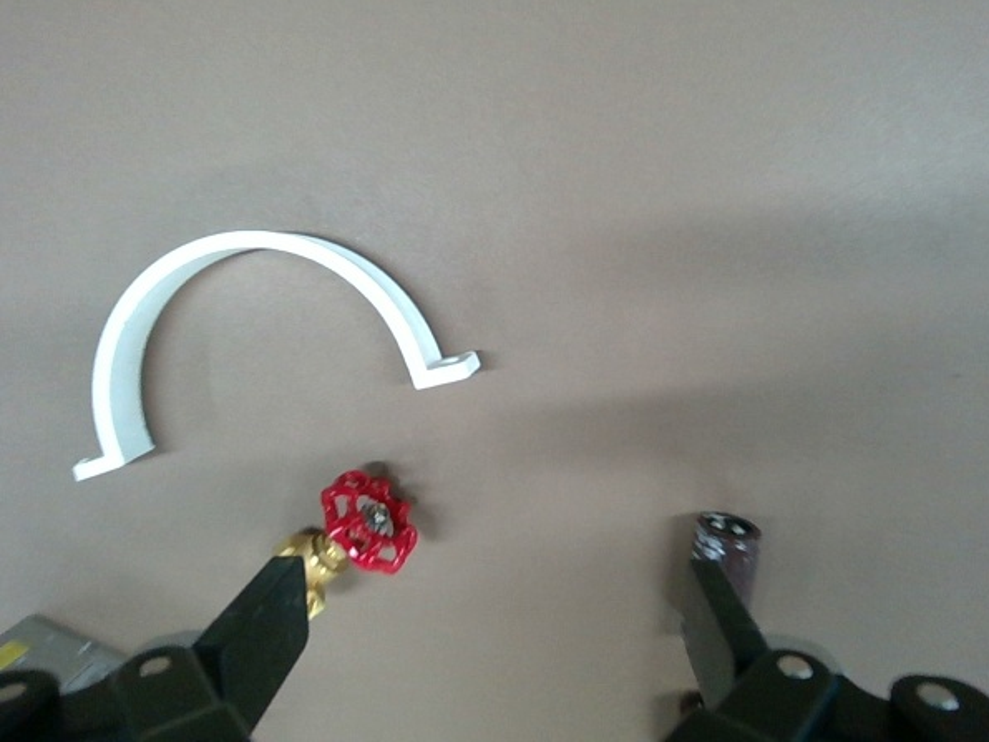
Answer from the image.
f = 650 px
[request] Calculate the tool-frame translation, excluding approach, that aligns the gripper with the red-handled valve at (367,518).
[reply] 6.6 centimeters left, then 2.5 centimeters down
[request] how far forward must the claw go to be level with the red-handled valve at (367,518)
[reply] 12.4 centimeters
